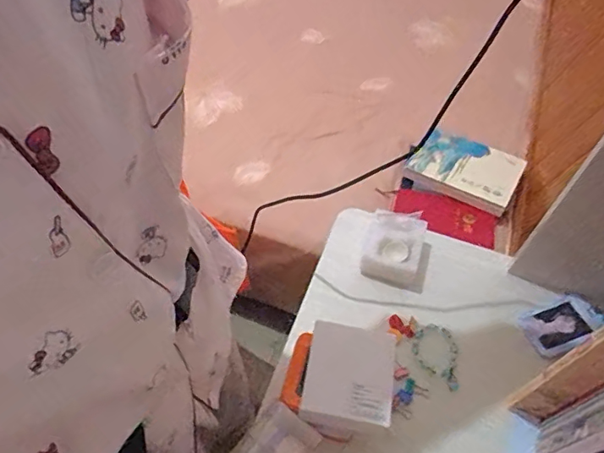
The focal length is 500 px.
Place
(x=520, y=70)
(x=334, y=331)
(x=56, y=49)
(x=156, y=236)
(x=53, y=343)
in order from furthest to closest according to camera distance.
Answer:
(x=520, y=70), (x=334, y=331), (x=156, y=236), (x=53, y=343), (x=56, y=49)

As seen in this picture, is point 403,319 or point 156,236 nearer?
point 156,236

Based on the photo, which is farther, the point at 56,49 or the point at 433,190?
the point at 433,190

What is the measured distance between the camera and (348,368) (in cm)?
53.0

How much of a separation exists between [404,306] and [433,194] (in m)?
0.481

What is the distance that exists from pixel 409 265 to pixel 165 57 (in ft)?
1.783

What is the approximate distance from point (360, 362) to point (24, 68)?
43.3cm

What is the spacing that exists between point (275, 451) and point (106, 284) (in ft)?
1.271

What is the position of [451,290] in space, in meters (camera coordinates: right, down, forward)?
(0.219, 0.094, 0.740)

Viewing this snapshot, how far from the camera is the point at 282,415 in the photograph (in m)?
0.588

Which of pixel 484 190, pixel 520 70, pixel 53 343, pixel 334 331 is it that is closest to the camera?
pixel 53 343

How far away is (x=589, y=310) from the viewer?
717 millimetres

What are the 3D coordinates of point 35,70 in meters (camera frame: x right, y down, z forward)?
(-0.100, -0.059, 0.190)

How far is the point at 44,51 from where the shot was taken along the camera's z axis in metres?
0.191

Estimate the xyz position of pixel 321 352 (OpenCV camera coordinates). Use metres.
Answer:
(0.021, 0.137, 0.545)

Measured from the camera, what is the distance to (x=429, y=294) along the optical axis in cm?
73.5

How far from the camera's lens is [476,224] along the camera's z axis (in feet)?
3.599

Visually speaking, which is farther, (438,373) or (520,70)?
(520,70)

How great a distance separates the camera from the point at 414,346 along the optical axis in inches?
26.66

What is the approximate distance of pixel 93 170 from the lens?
224 mm

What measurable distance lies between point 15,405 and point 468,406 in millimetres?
541

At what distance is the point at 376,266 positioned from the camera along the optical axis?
2.392 ft

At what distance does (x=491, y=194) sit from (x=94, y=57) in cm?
102.1
